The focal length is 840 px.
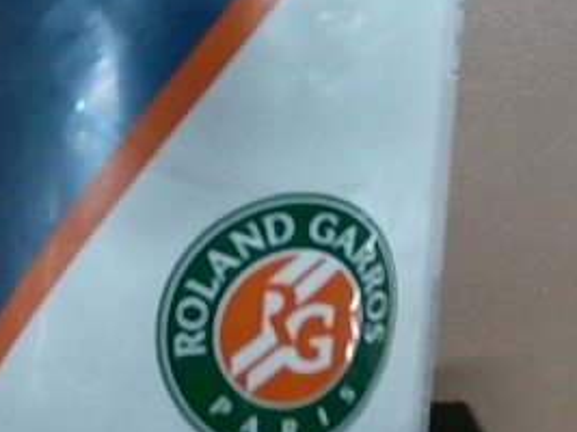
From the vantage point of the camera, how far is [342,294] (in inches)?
4.08

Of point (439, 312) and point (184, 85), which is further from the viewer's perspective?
point (439, 312)

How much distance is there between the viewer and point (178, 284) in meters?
0.10

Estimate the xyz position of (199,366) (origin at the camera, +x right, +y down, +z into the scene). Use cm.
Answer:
(-1.1, 1.7, 10.1)

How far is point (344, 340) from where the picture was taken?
0.10m

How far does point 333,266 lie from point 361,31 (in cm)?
2.8

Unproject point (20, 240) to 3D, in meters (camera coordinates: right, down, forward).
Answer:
(-0.032, 0.003, 0.099)

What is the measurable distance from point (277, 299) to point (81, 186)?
0.03 meters

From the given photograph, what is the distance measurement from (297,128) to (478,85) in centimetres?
7.7

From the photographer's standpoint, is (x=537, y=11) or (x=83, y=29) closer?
(x=83, y=29)

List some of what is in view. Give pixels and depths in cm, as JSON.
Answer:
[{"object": "can", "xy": [199, 29], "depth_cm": 9.1}]

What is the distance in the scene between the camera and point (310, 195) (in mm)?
99

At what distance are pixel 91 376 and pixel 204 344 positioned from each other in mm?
14

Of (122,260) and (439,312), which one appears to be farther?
(439,312)

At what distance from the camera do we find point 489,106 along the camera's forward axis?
0.16 m

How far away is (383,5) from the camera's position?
3.81 inches

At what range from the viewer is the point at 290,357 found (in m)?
0.10

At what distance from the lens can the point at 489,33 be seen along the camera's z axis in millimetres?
161
